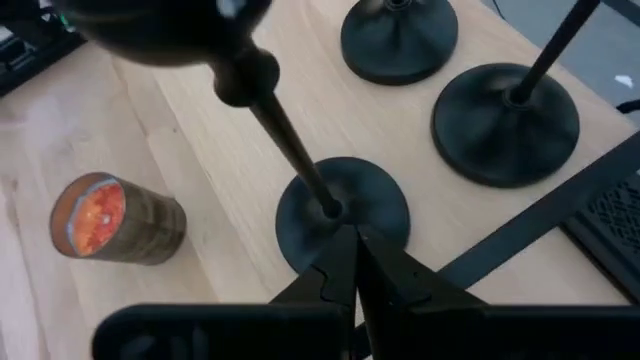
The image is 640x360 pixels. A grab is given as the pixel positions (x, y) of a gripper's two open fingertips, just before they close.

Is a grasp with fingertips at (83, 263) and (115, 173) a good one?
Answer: Yes

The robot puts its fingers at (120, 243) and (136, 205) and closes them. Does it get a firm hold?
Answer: No

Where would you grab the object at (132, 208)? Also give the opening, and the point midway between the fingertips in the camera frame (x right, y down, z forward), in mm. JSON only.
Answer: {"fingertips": [[109, 268], [142, 179]], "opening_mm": 90, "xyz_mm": [-193, 41, 315]}

